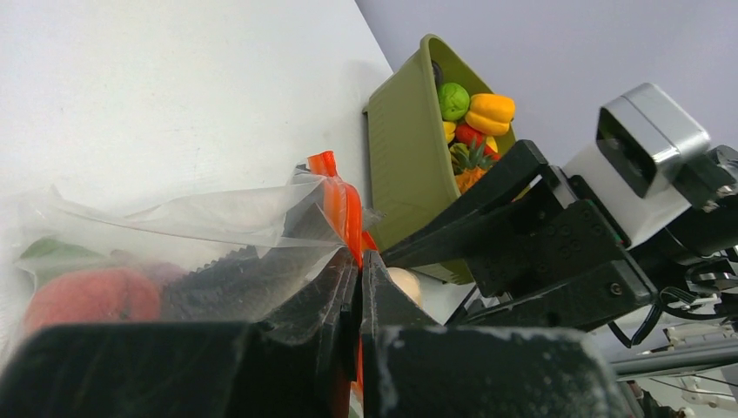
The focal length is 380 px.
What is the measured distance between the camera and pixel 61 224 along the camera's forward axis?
29.4cm

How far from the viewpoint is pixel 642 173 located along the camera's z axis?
177 millimetres

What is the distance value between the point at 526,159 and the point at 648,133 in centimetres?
6.3

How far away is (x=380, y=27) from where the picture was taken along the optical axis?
887 mm

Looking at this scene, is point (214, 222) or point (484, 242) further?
point (214, 222)

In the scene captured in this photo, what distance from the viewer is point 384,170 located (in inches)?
21.94

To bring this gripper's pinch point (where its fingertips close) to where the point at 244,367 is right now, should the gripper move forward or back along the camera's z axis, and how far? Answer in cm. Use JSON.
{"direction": "back", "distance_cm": 11.5}

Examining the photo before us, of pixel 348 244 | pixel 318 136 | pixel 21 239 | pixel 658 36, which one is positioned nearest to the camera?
pixel 348 244

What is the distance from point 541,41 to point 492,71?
0.352ft

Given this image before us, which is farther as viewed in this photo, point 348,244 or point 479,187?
point 479,187

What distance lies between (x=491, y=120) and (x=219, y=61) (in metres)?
0.455

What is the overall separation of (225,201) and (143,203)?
7.4 cm

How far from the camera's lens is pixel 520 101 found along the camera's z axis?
2.574 feet

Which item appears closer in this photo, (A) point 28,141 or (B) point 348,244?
(B) point 348,244

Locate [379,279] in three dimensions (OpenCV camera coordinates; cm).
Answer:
(0.1, 1.9, 10.8)

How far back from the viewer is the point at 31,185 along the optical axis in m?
0.291

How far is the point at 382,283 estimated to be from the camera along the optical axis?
0.343 feet

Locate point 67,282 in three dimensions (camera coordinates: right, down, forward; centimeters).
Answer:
(-22.8, 5.1, 27.8)

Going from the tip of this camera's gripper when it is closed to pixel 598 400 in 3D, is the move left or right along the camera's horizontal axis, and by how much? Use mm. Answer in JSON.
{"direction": "right", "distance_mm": 23}

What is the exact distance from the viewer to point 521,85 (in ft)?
2.545

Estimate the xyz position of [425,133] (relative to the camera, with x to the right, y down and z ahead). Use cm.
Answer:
(6.8, -10.7, 50.4)

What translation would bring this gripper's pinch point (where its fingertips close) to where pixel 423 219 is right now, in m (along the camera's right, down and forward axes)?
(0.066, -0.009, 0.327)

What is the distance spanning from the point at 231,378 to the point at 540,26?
0.858 meters

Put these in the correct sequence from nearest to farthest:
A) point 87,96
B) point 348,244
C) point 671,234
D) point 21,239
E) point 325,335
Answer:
point 325,335 < point 348,244 < point 671,234 < point 21,239 < point 87,96

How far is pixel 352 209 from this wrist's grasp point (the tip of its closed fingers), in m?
0.021

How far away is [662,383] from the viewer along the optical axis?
4.425 feet
